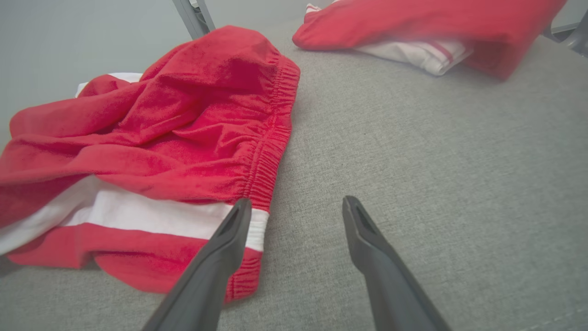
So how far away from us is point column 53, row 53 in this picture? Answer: approx. 0.555 metres
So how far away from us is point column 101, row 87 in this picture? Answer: approx. 0.212 metres
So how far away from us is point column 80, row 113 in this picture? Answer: approx. 0.184 metres
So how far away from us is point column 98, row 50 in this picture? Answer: approx. 0.573 metres
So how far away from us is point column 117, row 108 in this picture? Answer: approx. 0.181 metres
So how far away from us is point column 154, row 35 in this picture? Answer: approx. 0.572 metres
